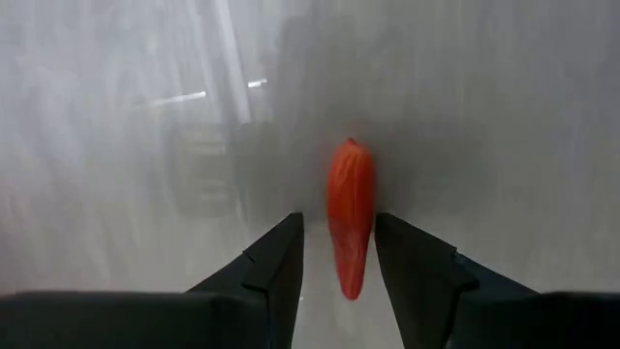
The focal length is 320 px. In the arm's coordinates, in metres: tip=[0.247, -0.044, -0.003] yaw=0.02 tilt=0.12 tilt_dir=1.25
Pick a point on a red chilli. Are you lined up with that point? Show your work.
Red chilli: at (351, 198)
Spot straight below the gripper: (341, 232)
Offset right in the image ≈ 0.001 m
Offset up in the image ≈ 0.016 m
Image right, in the arm's axes = (cos(yaw), sin(yaw)) = (cos(0.02), sin(0.02)) = (1.000, 0.020)
Image up, in the arm's axes = (-sin(yaw), cos(yaw)) = (-0.020, 1.000)
Move = offset right × image right + offset up × image up = 0.001 × (1.000, 0.020) + 0.016 × (-0.020, 1.000) = (0.001, 0.016) m
New position = tip + move = (0.247, -0.044) + (0.001, 0.016) = (0.248, -0.028) m
Length of the move = √(0.001² + 0.016²) = 0.016 m
Lined up (within 0.02 m)? 0.016 < 0.02, so yes
